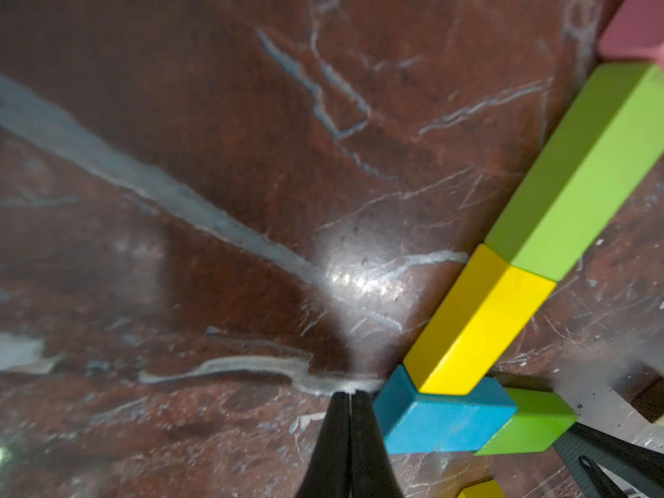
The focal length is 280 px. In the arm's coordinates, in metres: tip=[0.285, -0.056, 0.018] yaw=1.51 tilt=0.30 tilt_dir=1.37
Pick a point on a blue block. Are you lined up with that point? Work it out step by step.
Blue block: at (425, 422)
Spot straight below the gripper: (344, 384)
Error right in the picture ≈ 0.027 m
Error up in the picture ≈ -0.011 m
Picture right, in the arm's axes = (cos(yaw), sin(yaw)) = (cos(1.51), sin(1.51)) = (0.061, 0.998)
Picture up, in the arm's axes = (-sin(yaw), cos(yaw)) = (-0.998, 0.061)
Move = error right × picture right + error up × picture up = 0.027 × (0.061, 0.998) + (-0.011) × (-0.998, 0.061) = (0.013, 0.026) m
Target = tip + move = (0.285, -0.056) + (0.013, 0.026) = (0.298, -0.030) m
Length of the move = √(0.013² + 0.026²) = 0.029 m
Lined up (within 0.02 m)? 0.029 ≥ 0.02, so no
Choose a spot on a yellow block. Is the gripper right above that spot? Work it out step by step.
Yellow block: at (489, 305)
Spot straight below the gripper: (344, 384)
Error right in the picture ≈ 0.041 m
Error up in the picture ≈ 0.036 m
Picture right, in the arm's axes = (cos(yaw), sin(yaw)) = (cos(1.51), sin(1.51)) = (0.061, 0.998)
Picture up, in the arm's axes = (-sin(yaw), cos(yaw)) = (-0.998, 0.061)
Move = error right × picture right + error up × picture up = 0.041 × (0.061, 0.998) + 0.036 × (-0.998, 0.061) = (-0.033, 0.043) m
Target = tip + move = (0.285, -0.056) + (-0.033, 0.043) = (0.252, -0.013) m
Length of the move = √((-0.033)² + 0.043²) = 0.054 m
Lined up (within 0.02 m)? 0.054 ≥ 0.02, so no
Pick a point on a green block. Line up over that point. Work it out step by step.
Green block: at (628, 115)
Spot straight below the gripper: (344, 384)
Error right in the picture ≈ 0.064 m
Error up in the picture ≈ 0.083 m
Picture right, in the arm's axes = (cos(yaw), sin(yaw)) = (cos(1.51), sin(1.51)) = (0.061, 0.998)
Picture up, in the arm's axes = (-sin(yaw), cos(yaw)) = (-0.998, 0.061)
Move = error right × picture right + error up × picture up = 0.064 × (0.061, 0.998) + 0.083 × (-0.998, 0.061) = (-0.079, 0.069) m
Target = tip + move = (0.285, -0.056) + (-0.079, 0.069) = (0.206, 0.013) m
Length of the move = √((-0.079)² + 0.069²) = 0.105 m
Lined up already (within 0.02 m)? 0.105 ≥ 0.02, so no
